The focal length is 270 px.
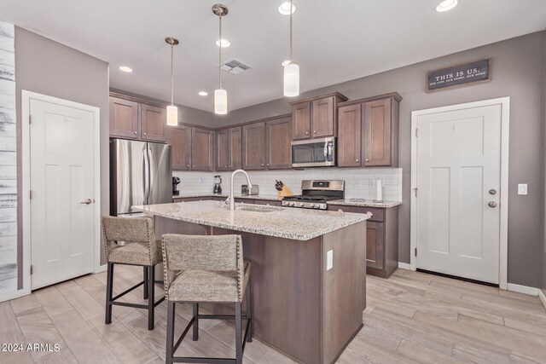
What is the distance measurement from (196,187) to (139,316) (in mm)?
3635

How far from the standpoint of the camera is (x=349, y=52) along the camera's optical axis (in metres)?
3.23

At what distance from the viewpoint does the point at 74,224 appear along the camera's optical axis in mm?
3229

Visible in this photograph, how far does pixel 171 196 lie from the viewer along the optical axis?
4504 millimetres

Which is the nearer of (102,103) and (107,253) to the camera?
(107,253)

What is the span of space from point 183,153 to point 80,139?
201 cm

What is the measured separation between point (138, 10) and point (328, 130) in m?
2.67

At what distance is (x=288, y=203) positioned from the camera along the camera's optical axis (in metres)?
4.12

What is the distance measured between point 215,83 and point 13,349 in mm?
3730

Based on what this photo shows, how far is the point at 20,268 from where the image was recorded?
2.77m

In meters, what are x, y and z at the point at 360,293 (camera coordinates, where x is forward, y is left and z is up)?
(2.15, -0.70, -0.89)

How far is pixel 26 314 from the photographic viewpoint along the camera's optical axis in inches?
93.2

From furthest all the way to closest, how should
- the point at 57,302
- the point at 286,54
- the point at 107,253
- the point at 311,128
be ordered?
the point at 311,128 → the point at 286,54 → the point at 57,302 → the point at 107,253

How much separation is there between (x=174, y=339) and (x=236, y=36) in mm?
2889

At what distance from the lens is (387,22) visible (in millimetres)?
2623

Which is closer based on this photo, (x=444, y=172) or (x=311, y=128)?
(x=444, y=172)

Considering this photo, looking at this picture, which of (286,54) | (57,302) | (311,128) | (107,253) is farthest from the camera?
(311,128)

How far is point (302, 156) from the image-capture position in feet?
14.1

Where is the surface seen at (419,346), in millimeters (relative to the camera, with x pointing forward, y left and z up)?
(1954, -1065, -1198)

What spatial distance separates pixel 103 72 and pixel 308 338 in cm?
384

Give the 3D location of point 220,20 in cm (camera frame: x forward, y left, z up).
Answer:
(257, 50, 154)

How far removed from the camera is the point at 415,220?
3564 mm

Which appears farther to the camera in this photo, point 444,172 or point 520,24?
point 444,172
